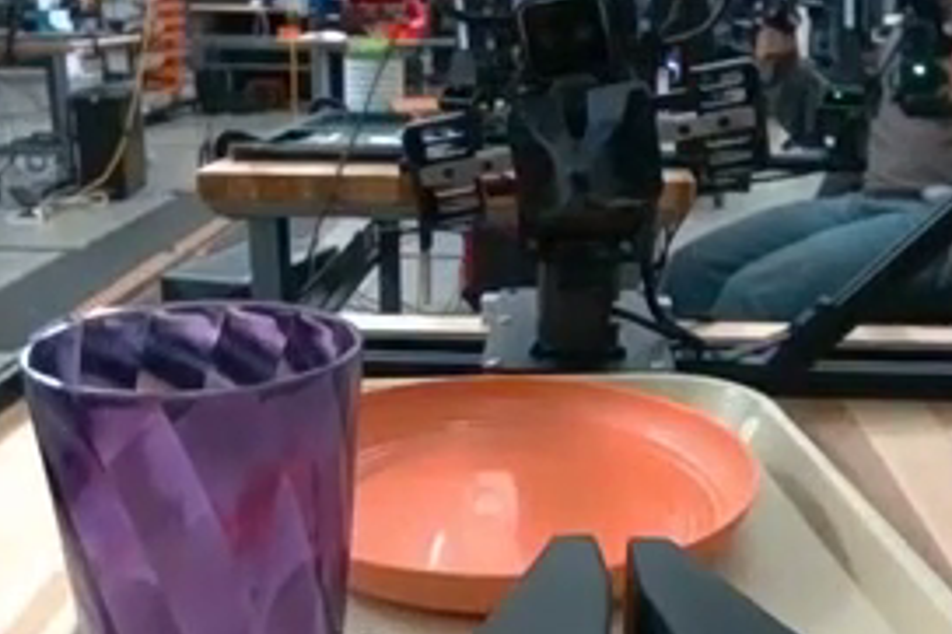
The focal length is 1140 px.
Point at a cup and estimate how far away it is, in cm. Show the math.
Location: (197, 593)
Opposite edges: (68, 556), (348, 556)
Apparent span = 348 - 68 = 280 px
True span ≈ 7.1 cm
Depth = focal length * true span / apparent span = 1140 * 7.1 / 280 = 28.9 cm
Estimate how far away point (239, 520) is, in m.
0.281
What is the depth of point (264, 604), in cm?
29.1
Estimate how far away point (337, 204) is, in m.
1.742
